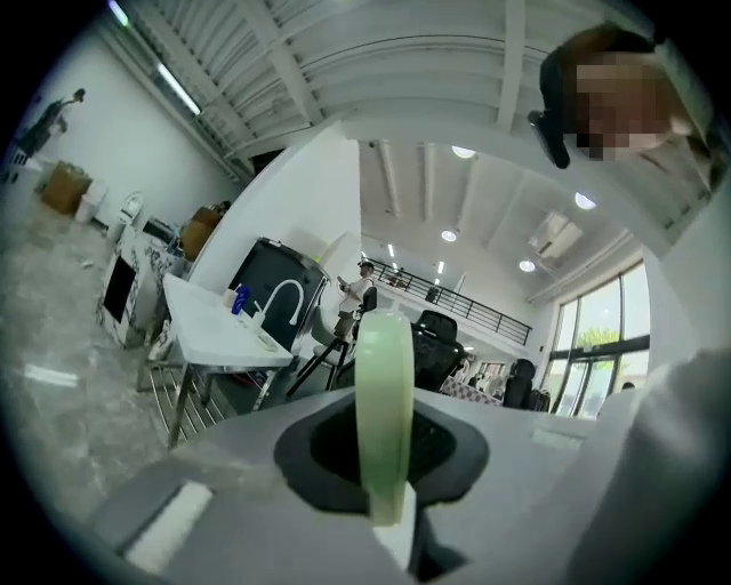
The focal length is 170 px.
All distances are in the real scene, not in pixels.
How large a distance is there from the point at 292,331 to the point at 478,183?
18.715 feet

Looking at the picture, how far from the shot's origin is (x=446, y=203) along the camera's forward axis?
5.296 meters

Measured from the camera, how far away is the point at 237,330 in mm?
668

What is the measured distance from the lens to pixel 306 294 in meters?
1.288

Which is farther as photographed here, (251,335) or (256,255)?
(256,255)

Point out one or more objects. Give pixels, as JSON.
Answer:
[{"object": "dish", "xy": [382, 400]}]

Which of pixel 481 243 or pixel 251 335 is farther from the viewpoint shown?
pixel 481 243

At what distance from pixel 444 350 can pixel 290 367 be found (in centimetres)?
131.8

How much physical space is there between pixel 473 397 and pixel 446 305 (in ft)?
15.017

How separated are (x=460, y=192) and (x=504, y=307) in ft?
13.940

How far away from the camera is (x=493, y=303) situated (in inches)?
215.04

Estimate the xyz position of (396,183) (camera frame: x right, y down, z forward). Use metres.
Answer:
(0.960, -4.128, 5.502)

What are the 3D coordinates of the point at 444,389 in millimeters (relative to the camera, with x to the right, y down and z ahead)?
(1107, 1357, 2269)

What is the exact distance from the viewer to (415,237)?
6.850 meters

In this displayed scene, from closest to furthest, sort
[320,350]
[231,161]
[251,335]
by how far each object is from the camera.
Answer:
[251,335]
[320,350]
[231,161]

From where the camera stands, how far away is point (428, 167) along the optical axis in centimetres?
437.4

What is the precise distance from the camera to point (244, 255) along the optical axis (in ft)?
3.778

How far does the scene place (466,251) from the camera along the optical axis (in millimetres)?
6086
